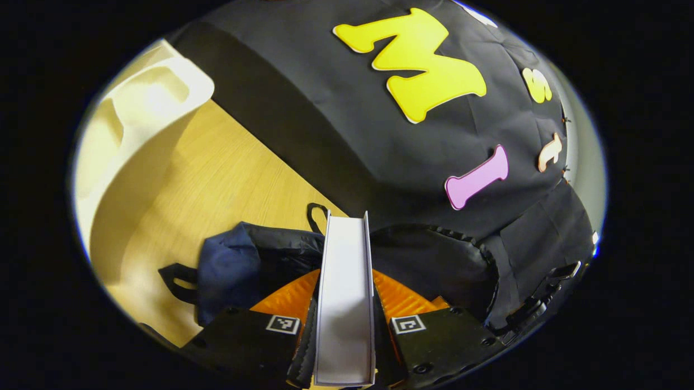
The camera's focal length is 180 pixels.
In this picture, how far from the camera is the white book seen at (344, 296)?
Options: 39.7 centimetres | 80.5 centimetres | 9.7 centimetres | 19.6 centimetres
9.7 centimetres
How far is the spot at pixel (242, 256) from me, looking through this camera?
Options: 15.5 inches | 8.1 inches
8.1 inches
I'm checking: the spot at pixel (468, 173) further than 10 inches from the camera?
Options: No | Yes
Yes
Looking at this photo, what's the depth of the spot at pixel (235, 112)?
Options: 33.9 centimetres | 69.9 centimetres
33.9 centimetres
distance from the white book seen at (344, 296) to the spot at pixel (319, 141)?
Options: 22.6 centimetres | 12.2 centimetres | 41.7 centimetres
41.7 centimetres
